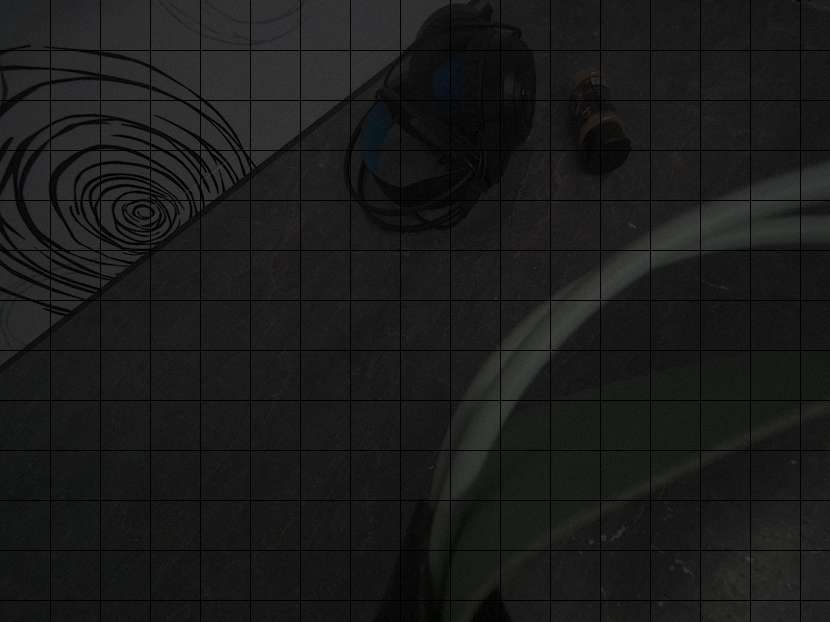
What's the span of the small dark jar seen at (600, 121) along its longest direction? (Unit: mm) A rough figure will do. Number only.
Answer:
109
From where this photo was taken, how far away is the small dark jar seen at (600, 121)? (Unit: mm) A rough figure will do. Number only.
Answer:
334
